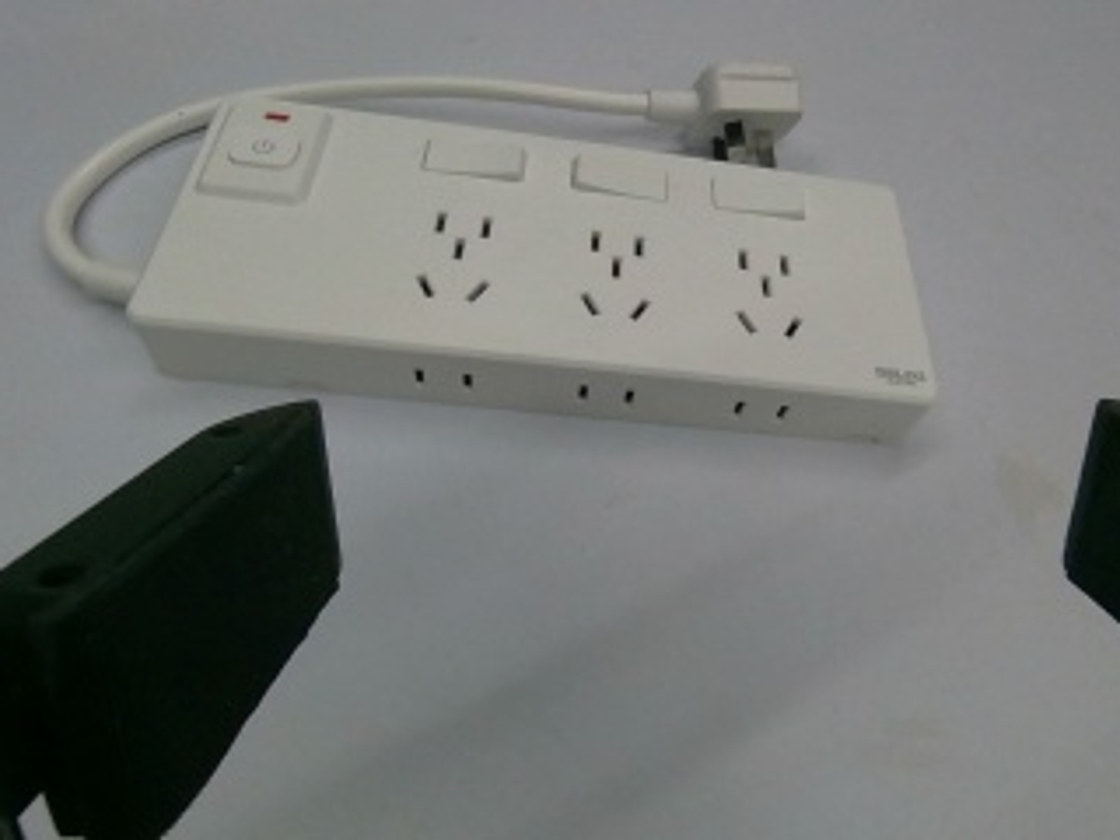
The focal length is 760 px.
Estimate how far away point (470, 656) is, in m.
0.181
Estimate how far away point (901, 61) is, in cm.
33.2
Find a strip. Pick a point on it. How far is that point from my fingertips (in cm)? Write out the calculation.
Where the fingertips would meet: at (719, 434), depth ≈ 11.2 cm
Strip: at (523, 271), depth ≈ 21.1 cm
Ahead = object depth - fingertip depth = 21.1 - 11.2 = 9.9 cm
Right of the fingertips ≈ -4.5 cm
Down from the fingertips ≈ -4.3 cm
Straight-line distance = √(ahead² + right² + down²) = √(9.9² + (-4.5)² + (-4.3)²) = 11.7 cm
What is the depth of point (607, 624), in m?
0.190
